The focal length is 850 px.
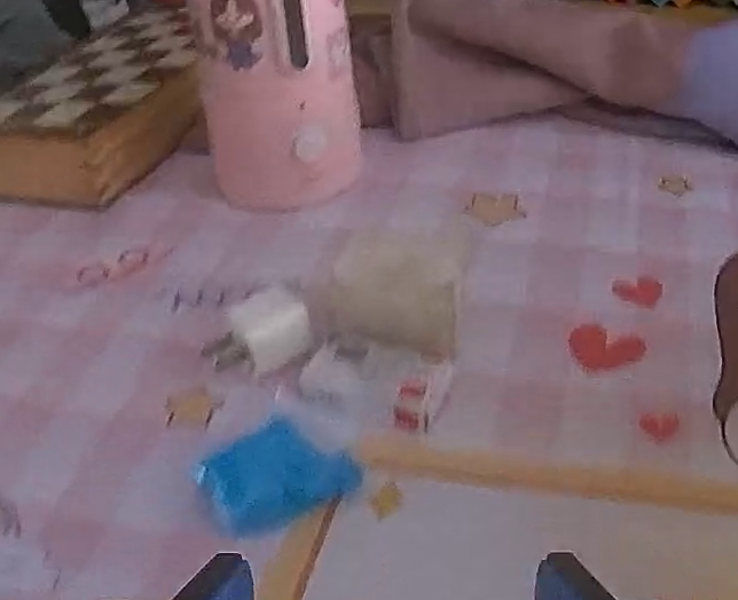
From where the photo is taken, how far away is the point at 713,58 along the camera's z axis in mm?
494

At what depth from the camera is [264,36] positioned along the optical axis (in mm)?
424

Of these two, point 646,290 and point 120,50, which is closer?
point 646,290

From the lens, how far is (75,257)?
47.1 cm

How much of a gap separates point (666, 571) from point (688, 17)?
49.0 cm

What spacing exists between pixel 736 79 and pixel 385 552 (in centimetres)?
37.8

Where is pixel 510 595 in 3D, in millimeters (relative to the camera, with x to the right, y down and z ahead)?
(47, 99, 273)

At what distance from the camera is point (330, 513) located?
0.309m

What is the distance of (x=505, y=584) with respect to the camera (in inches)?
10.87

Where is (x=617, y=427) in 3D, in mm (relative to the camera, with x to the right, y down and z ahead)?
(99, 50, 330)

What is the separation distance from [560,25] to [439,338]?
10.97 inches

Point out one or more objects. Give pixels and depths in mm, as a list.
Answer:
- crumpled blue plastic packet (274,475): 304 mm

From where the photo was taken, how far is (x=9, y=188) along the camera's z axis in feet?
1.737

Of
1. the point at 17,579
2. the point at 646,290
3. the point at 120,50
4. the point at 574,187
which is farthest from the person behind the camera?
the point at 120,50

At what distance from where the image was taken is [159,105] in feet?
1.769

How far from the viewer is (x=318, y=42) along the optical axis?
434 mm

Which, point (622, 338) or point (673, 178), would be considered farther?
point (673, 178)

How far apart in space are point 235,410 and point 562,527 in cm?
14.5
